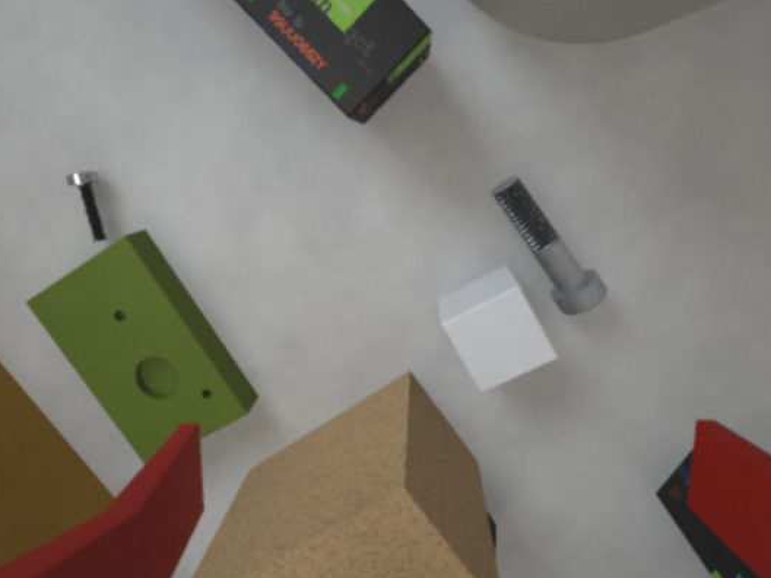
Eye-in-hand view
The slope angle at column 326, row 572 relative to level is 0 degrees.
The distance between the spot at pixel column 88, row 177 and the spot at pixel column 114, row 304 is 5.2 cm.
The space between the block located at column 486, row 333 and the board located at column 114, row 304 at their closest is 9.1 cm.
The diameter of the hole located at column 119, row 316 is 0.5 cm.
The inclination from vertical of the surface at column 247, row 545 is 0 degrees.
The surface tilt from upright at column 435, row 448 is 0 degrees.
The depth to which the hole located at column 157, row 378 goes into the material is 0.5 cm.
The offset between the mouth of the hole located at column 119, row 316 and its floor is 0.4 cm.
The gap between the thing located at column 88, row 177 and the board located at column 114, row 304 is 0.4 cm.
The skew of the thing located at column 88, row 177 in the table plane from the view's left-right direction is 80 degrees.
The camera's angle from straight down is 17 degrees.
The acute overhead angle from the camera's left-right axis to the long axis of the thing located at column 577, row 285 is 54 degrees.
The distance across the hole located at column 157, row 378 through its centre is 2.0 cm.
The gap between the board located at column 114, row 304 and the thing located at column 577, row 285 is 12.9 cm.
